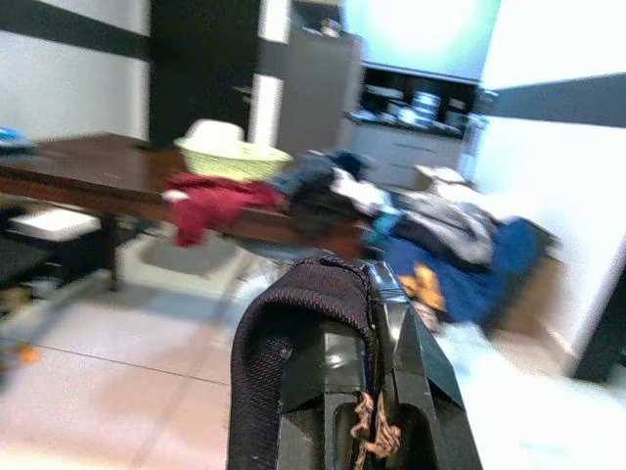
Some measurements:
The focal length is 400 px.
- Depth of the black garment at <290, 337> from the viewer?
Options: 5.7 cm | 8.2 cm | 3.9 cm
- 8.2 cm
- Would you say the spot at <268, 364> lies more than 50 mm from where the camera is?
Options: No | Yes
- Yes
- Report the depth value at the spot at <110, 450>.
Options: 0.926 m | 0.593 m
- 0.926 m
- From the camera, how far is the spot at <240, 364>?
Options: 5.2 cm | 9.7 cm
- 9.7 cm
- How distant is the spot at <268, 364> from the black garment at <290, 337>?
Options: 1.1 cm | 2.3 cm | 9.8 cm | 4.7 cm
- 1.1 cm
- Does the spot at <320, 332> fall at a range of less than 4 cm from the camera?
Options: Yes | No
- No
